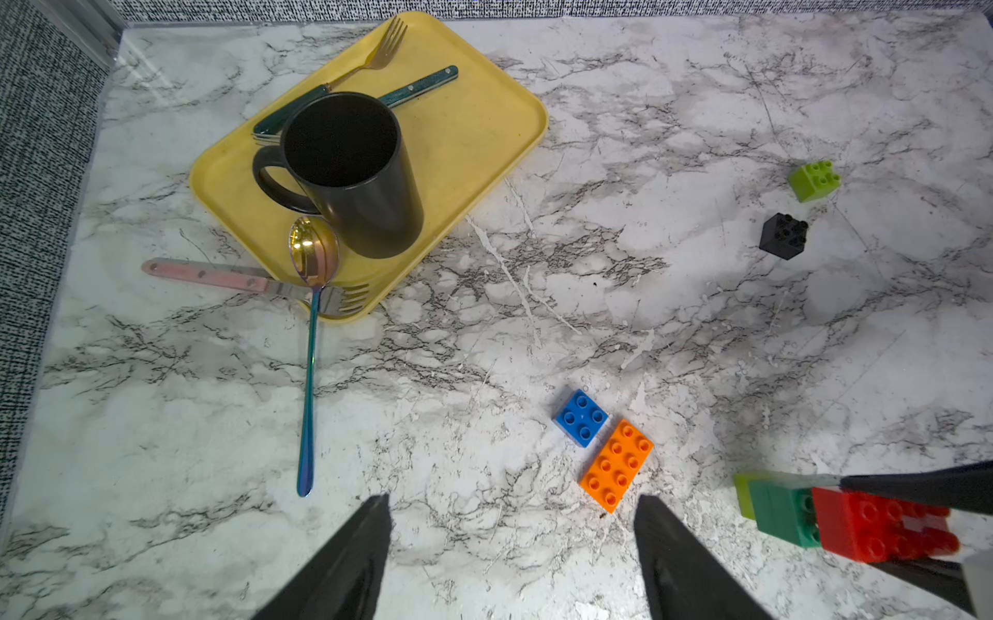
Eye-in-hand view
**Question:** After exchanging the positions of the red block @ [838, 515] and the black square brick @ [784, 236], would the camera see the black square brick @ [784, 236] as the nearer of the two?
(1) yes
(2) no
**Answer:** 1

**Question:** Would cropping away the left half of this picture keep the red block @ [838, 515] in view?
(1) no
(2) yes
**Answer:** 2

**Question:** Suppose the red block @ [838, 515] and the black square brick @ [784, 236] were shifted, keeping their distances from the camera, so it looked straight through both. Which would be at the back, the red block @ [838, 515] or the black square brick @ [784, 236]?
(1) the black square brick
(2) the red block
**Answer:** 1

**Question:** Is the black square brick @ [784, 236]'s pixel x-coordinate less than half the image width?
(1) yes
(2) no
**Answer:** 2

**Question:** Of the orange oblong brick @ [617, 465] and the lone lime square brick @ [815, 180], how many sit further left in the photo than the lone lime square brick @ [815, 180]: one or none?
(1) one
(2) none
**Answer:** 1

**Question:** If one arm comes in from the left edge of the photo and another from the right, which arm is farther from the lone lime square brick @ [815, 180], right or left?
(1) left
(2) right
**Answer:** 1

